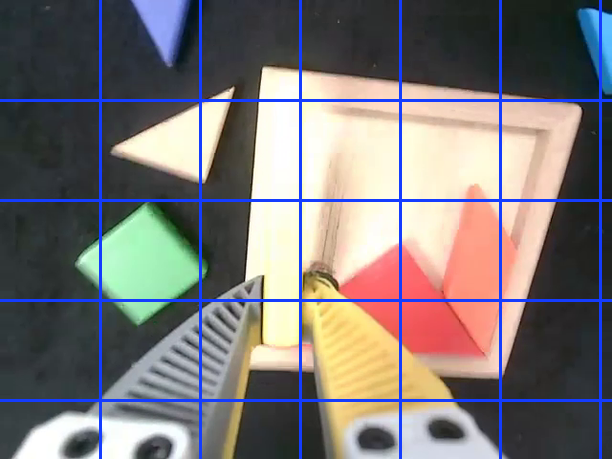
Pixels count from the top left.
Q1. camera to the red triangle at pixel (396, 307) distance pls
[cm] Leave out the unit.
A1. 18.5

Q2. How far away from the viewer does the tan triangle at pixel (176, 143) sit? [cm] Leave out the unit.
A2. 16.0

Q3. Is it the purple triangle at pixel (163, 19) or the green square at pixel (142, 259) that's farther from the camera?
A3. green square

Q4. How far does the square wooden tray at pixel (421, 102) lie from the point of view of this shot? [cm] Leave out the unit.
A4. 16.1

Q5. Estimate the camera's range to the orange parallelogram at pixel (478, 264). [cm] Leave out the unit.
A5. 18.2

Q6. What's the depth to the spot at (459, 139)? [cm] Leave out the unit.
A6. 16.7

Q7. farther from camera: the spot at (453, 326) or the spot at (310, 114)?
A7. spot at (453, 326)

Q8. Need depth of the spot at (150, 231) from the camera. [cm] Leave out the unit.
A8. 16.9

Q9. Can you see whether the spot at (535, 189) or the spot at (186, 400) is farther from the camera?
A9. spot at (535, 189)

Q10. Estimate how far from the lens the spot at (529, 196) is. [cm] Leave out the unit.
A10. 17.5

